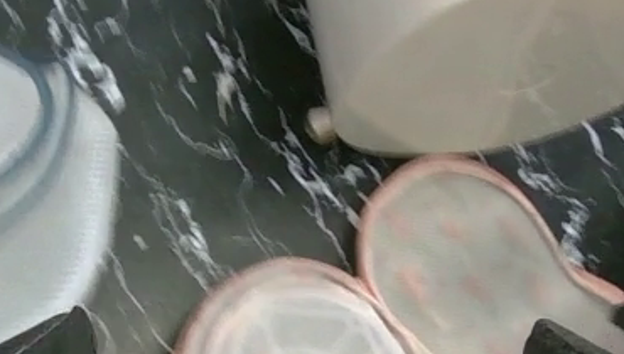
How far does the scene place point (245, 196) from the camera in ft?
1.57

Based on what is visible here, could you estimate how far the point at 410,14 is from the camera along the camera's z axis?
0.36m

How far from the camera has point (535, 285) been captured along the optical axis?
552 mm

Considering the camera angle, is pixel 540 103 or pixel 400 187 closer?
pixel 540 103

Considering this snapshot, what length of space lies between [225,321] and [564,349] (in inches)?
11.91

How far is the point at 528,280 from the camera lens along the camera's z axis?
1.806ft

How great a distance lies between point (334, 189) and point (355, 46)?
136mm

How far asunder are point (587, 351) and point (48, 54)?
0.41 m

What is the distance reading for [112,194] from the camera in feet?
1.32

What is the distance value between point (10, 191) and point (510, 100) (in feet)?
0.97

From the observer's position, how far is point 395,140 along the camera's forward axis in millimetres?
491

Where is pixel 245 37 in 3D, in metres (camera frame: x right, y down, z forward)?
(-0.047, -0.097, 0.529)

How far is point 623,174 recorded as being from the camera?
64.7 cm

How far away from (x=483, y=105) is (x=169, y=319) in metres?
0.23

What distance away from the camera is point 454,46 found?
14.96 inches

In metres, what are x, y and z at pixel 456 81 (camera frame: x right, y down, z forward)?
(0.082, -0.053, 0.422)

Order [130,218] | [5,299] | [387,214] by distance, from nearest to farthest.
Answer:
[5,299] < [130,218] < [387,214]

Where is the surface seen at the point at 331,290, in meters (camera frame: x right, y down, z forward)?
(0.012, 0.070, 0.444)

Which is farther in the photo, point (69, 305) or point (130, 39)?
point (130, 39)

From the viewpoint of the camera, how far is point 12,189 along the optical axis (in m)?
0.35

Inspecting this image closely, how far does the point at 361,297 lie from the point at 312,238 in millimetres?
56

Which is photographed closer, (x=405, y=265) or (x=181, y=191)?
(x=181, y=191)

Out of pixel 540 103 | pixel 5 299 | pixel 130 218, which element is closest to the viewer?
pixel 5 299
